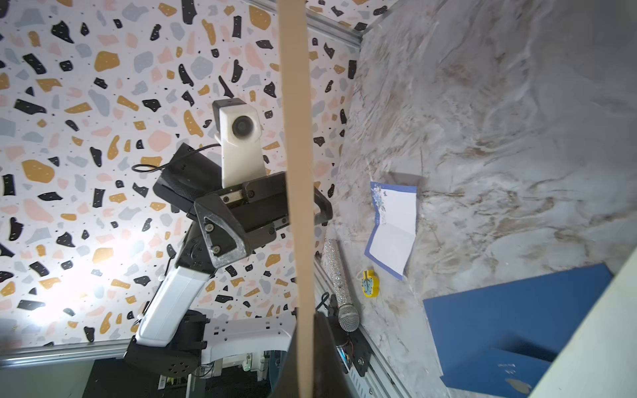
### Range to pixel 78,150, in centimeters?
around 60.4 centimeters

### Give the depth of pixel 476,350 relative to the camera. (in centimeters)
around 29.5 centimeters

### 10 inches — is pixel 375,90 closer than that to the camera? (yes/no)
no

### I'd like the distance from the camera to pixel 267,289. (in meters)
around 0.842 meters

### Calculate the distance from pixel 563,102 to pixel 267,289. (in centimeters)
around 85.8 centimeters

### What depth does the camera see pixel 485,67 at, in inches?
around 12.8 inches

